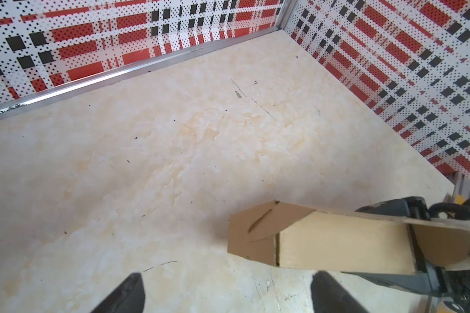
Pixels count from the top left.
### What's the left-right separation from the fingertips to the box located at [282, 234]? (Unit: cm) Digits only. Count right as positive.
4.5

### How far forward of the tool tip is the box located at [282, 234], along the tool axis? (Unit: cm) Digits only.
6.8

